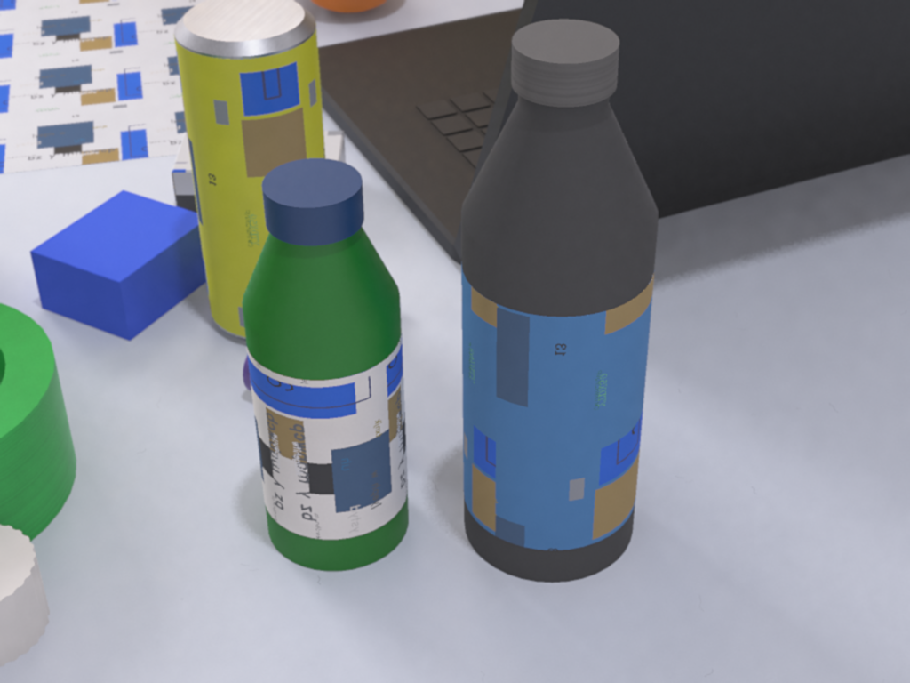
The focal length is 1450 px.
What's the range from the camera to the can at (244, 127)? 540mm
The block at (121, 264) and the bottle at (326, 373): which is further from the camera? the block
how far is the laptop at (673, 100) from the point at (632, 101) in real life 22mm
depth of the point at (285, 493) 479mm
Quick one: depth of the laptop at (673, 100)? 597mm
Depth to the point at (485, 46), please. 810mm
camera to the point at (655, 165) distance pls 637mm
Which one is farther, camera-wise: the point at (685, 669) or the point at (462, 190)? the point at (462, 190)
